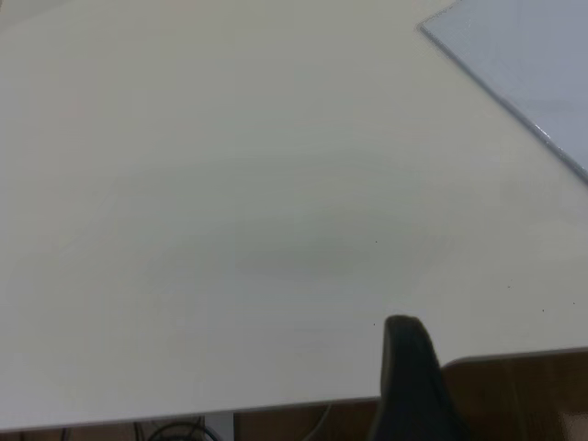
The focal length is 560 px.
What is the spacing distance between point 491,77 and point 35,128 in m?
0.46

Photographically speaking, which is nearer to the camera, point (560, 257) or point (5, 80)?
point (560, 257)

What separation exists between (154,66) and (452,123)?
0.32 meters

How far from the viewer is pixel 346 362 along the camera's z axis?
460 millimetres

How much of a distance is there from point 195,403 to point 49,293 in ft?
0.55

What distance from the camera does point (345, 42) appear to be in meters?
0.60

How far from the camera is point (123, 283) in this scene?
50.1cm

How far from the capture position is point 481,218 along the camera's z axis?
0.51m

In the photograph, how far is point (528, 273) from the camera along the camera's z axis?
48.3 cm

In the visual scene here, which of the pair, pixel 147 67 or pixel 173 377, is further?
pixel 147 67

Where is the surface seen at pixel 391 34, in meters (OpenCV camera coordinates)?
(0.098, -0.206, 0.604)

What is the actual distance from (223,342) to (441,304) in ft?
0.61

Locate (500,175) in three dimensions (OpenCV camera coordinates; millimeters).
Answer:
(185, -48, 524)

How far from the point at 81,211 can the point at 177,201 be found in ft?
0.30

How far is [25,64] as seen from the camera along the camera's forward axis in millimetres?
618

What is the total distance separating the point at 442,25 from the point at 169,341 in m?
0.43

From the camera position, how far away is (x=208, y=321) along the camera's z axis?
0.48 meters

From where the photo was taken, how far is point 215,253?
1.667 feet

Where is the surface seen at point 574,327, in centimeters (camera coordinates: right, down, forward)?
(22.3, 8.2, 46.2)

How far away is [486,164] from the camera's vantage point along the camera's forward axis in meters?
0.53
